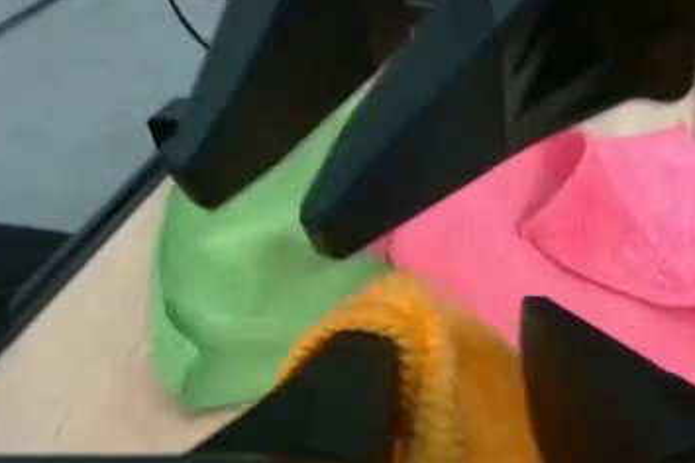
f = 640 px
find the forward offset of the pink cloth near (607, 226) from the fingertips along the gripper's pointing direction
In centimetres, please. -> About 17.6 centimetres.
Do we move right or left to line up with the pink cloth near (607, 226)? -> Right for the pink cloth near (607, 226).
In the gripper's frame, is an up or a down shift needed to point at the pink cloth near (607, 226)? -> Shift down.
